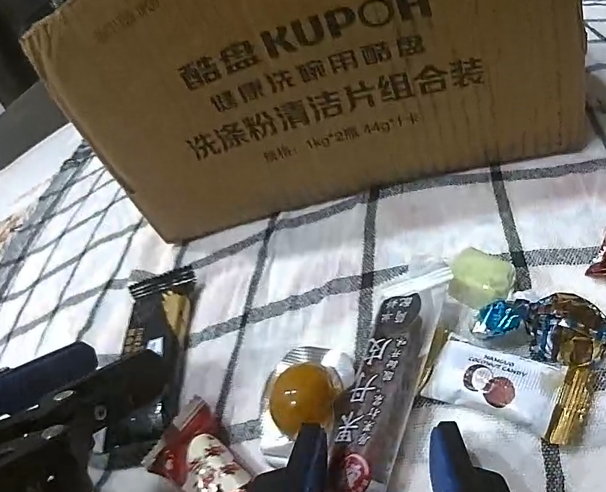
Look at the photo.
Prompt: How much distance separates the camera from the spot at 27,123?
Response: 84.6 cm

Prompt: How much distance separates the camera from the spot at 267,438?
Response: 14.4 cm

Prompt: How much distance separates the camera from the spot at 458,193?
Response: 19.6 cm

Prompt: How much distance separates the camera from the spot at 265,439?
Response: 14.4 cm

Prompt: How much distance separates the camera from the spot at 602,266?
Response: 13.6 cm

